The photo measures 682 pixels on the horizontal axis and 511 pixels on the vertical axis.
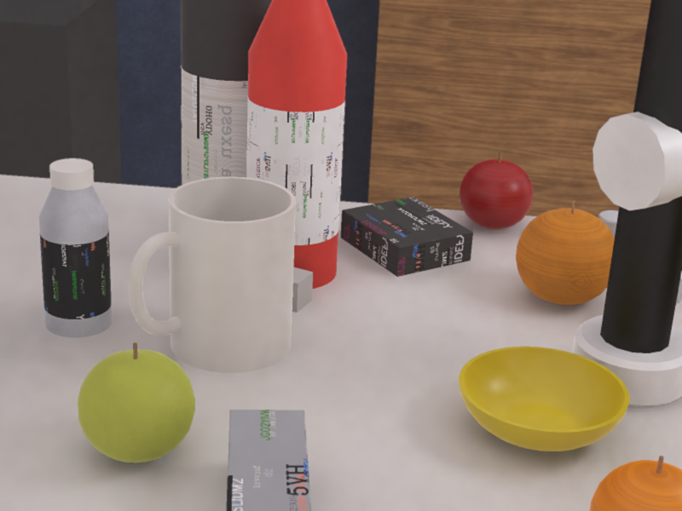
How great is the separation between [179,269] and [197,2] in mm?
237

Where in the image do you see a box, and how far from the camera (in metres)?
(406, 236), 1.030 metres

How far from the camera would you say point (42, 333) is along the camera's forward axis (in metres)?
0.90

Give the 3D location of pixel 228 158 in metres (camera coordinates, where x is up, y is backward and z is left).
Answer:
(0.079, -1.004, 0.093)

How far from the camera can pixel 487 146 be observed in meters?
2.87

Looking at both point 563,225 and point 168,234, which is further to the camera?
point 563,225

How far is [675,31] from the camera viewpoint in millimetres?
754

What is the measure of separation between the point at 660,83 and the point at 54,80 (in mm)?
1789

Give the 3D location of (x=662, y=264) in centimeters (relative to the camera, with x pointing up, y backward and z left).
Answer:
(-0.6, -81.5, -21.4)

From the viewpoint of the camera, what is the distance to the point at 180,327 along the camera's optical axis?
0.86 m

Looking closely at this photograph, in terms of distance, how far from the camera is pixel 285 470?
0.69 meters

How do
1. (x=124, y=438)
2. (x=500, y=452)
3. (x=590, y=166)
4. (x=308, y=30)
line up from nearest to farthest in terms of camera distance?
(x=124, y=438) < (x=500, y=452) < (x=308, y=30) < (x=590, y=166)

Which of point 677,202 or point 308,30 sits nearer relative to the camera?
point 677,202

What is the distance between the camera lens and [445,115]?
2.85 meters

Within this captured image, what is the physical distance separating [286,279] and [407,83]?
6.609 ft

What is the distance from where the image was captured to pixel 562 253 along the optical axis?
0.94 m

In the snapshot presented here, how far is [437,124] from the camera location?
2.86 meters

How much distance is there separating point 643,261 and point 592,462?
5.48 inches
